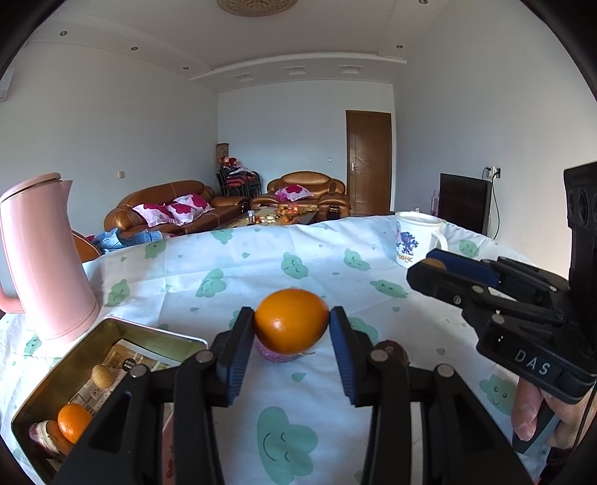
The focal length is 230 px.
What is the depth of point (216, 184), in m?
4.186
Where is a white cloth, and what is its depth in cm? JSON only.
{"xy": [185, 283], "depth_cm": 34.8}
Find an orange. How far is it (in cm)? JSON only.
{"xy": [291, 319], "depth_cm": 10.4}
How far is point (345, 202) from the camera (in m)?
3.347
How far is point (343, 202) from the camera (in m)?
3.315
